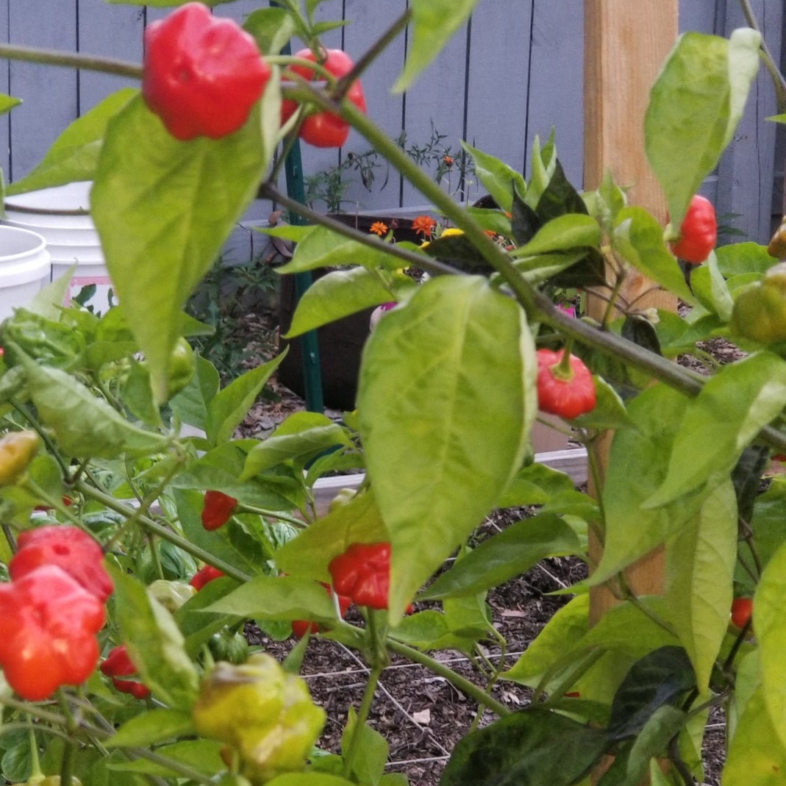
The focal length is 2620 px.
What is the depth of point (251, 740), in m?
0.911
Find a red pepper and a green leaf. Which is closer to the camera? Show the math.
Red pepper: at (201, 73), depth ≈ 81.3 cm
Green leaf: at (440, 417), depth ≈ 89.7 cm
Comparison: 81.3 < 89.7
Closer: red pepper
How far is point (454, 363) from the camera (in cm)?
90.4
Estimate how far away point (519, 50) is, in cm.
581.4
